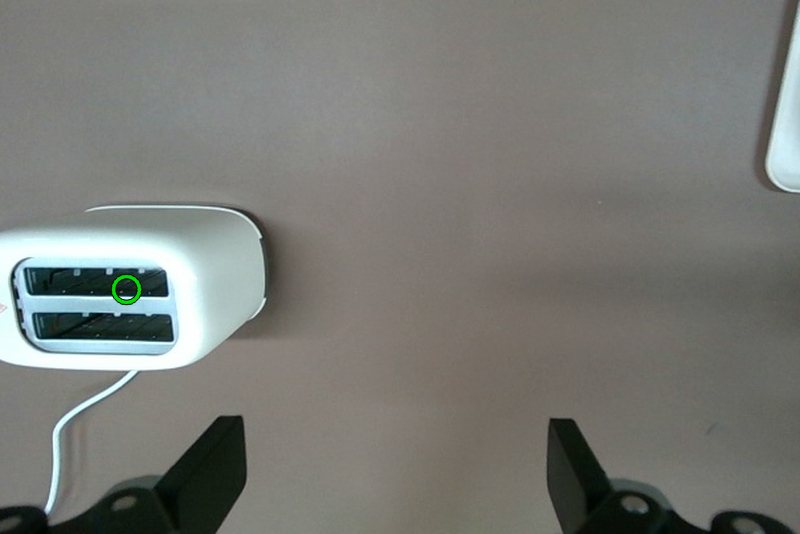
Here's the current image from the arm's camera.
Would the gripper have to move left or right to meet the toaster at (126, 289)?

Looks like left.

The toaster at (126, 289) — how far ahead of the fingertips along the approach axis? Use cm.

Something like 30 centimeters.

